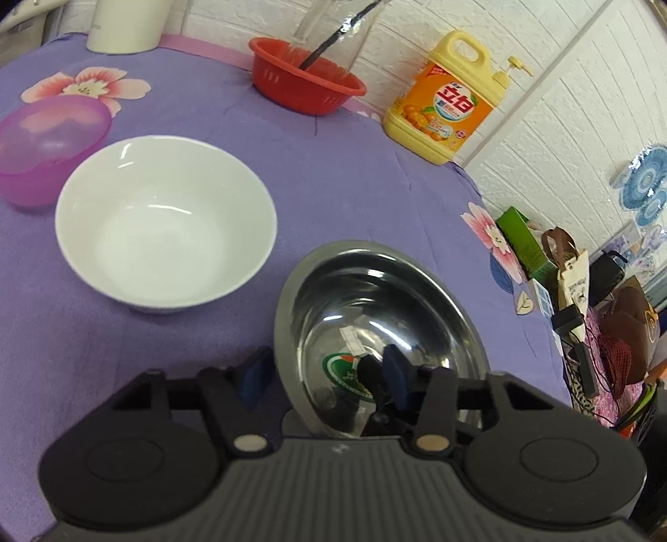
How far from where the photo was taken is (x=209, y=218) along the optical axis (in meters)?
0.172

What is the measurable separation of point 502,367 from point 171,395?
0.291m

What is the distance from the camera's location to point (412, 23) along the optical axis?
0.405 meters

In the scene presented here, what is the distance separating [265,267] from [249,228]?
0.047 meters

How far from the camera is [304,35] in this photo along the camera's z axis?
1.039 feet

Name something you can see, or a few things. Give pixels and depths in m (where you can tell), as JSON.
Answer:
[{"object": "steel bowl", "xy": [388, 317], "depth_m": 0.196}, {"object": "white bowl", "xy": [167, 225], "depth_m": 0.162}, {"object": "translucent pink bowl", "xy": [46, 146]}]

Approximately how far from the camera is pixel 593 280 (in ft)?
3.400

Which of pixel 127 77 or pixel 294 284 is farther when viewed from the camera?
pixel 127 77

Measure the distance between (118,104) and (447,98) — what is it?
464 millimetres

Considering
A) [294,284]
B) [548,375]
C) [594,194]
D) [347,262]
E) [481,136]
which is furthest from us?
[594,194]

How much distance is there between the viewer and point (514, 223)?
75.8 centimetres

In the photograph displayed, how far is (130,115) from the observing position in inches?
8.39

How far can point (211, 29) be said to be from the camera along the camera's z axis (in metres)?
0.373

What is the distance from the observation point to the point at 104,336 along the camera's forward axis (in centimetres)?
12.1

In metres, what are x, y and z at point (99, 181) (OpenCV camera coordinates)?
(-0.128, -0.050, 0.119)

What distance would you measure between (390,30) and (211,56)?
1.013ft

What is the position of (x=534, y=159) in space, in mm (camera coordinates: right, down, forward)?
(486, -302, 645)

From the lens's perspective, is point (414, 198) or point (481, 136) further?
point (481, 136)
